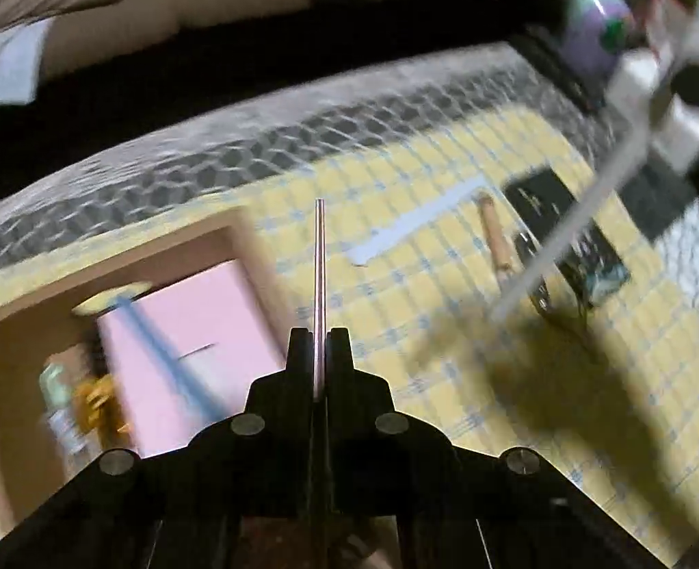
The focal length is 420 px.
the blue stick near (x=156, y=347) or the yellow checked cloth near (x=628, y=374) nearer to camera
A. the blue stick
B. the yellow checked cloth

A. the blue stick

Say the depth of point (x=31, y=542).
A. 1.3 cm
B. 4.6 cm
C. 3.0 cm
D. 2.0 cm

B. 4.6 cm

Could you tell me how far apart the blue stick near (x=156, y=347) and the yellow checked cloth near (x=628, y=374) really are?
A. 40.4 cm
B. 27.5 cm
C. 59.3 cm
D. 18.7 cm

A. 40.4 cm

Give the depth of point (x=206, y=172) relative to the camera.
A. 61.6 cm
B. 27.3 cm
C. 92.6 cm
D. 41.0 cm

D. 41.0 cm

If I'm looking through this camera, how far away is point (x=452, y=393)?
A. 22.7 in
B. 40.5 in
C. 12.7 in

C. 12.7 in

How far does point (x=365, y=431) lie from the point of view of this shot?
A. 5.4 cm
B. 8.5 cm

B. 8.5 cm

